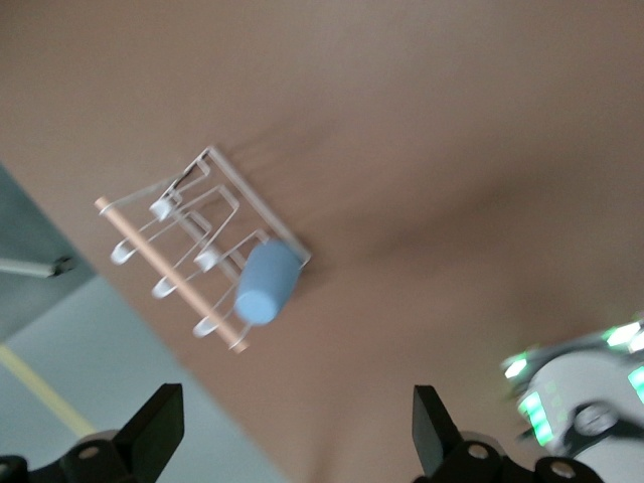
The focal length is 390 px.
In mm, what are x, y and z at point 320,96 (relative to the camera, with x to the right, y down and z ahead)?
(-6, -194, 504)

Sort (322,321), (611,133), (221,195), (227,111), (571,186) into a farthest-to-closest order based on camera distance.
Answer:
(322,321) → (221,195) → (227,111) → (571,186) → (611,133)

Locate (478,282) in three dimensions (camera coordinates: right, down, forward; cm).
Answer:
(22.5, 5.3, 57.0)

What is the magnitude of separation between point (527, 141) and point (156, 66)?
499 mm

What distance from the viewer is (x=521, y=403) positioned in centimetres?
63.2

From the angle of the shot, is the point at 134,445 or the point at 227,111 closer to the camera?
the point at 134,445

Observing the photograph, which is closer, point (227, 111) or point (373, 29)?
point (373, 29)

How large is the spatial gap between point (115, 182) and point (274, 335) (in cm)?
37.5

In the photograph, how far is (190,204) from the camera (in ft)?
2.025

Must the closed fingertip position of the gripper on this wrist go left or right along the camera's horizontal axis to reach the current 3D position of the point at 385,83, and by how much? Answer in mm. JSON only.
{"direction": "right", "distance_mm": 85}

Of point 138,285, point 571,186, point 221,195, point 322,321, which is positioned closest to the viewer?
point 571,186

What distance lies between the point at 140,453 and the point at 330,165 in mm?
465

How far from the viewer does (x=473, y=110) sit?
18.54 inches

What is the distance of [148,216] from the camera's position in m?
0.650

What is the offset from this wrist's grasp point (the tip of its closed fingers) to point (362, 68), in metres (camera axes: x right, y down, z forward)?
(0.057, -0.280, 0.314)

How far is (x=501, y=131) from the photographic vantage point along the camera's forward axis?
474 millimetres

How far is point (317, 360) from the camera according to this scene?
2.338 feet

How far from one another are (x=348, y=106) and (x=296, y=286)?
0.298m

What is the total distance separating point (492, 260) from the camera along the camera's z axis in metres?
0.550

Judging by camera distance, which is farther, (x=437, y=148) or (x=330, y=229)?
(x=330, y=229)

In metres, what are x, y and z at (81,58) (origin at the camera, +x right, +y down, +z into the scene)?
(-0.351, -0.269, 0.555)

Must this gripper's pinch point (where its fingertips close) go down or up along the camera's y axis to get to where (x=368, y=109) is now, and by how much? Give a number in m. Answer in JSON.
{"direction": "up", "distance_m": 0.237}

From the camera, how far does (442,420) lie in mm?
121

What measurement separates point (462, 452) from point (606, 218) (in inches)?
20.05

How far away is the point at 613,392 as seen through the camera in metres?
0.520

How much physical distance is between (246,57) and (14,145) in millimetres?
452

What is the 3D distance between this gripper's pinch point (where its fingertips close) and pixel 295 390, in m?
0.639
